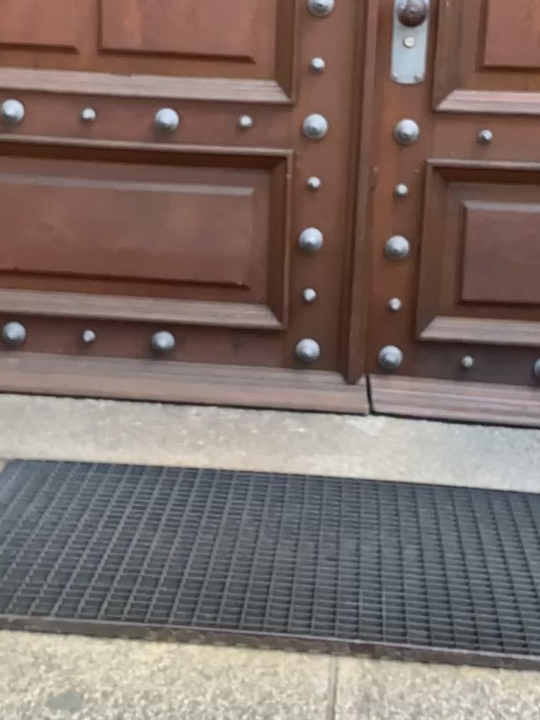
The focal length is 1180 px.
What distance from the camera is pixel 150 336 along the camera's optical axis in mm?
3199

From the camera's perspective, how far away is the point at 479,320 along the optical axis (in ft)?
10.1

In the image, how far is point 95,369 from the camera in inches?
124

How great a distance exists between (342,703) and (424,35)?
5.58 ft

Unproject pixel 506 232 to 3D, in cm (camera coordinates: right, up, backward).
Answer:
(61, 33, -301)

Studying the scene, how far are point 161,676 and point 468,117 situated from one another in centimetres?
165

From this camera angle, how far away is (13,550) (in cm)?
226

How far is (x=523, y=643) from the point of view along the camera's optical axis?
2.03 meters

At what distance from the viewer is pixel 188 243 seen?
309 centimetres

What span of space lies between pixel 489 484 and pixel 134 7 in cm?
145

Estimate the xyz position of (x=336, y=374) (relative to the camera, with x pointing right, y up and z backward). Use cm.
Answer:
(18, -4, -313)

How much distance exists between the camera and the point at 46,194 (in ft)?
10.1

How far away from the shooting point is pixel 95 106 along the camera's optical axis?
2.99 meters

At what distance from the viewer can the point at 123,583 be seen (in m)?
2.16

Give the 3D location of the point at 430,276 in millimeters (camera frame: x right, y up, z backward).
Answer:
(415, 217, -3055)
